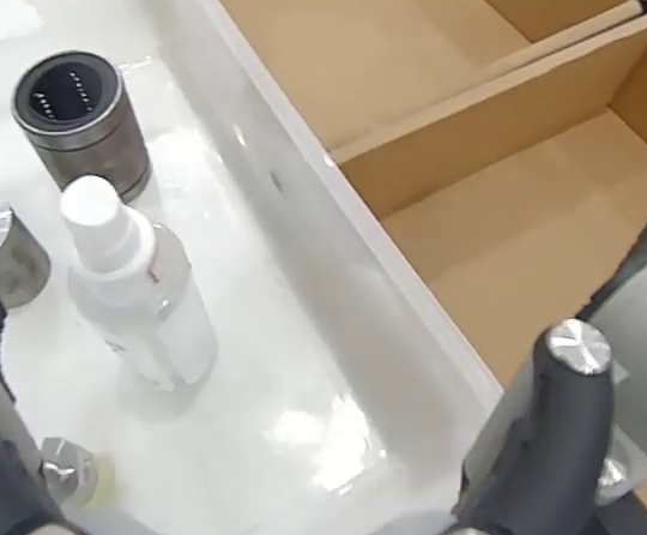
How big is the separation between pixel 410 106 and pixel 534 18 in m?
0.101

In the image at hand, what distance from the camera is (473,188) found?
31.0cm

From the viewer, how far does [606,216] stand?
306mm

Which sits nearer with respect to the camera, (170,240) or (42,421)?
(170,240)

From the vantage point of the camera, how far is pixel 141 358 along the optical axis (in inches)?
8.55

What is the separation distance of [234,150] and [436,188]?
0.359ft

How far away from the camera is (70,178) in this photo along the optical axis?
0.876 feet

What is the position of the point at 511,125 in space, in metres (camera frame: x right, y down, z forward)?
(0.094, -0.072, 0.289)

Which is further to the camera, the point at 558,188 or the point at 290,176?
the point at 558,188

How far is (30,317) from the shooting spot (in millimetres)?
275

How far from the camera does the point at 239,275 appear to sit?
0.947ft

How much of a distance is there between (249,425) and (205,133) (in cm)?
15.9

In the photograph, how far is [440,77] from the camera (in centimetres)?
33.8

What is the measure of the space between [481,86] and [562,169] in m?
0.089

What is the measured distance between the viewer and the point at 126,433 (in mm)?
258

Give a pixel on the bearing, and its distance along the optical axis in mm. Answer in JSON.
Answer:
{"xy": [76, 127], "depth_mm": 236}

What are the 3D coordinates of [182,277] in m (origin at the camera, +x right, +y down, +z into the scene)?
(-0.047, 0.003, 0.188)

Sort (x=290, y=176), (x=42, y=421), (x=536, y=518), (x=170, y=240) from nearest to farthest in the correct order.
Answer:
(x=536, y=518)
(x=170, y=240)
(x=290, y=176)
(x=42, y=421)
